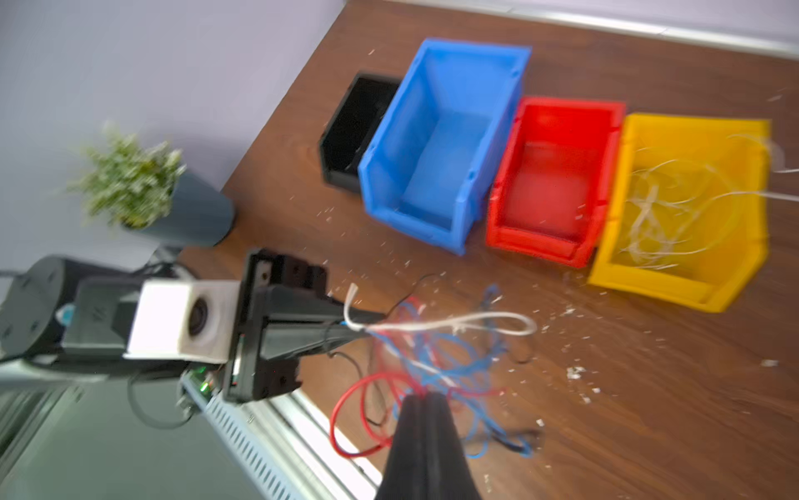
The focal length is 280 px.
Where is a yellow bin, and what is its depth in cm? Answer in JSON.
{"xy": [683, 247], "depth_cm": 33.6}
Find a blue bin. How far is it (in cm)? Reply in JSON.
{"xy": [428, 167], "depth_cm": 47.5}
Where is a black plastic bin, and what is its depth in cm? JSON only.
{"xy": [356, 118], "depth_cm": 51.3}
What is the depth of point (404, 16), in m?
0.617
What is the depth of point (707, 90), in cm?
39.3
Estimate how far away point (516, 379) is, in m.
0.345
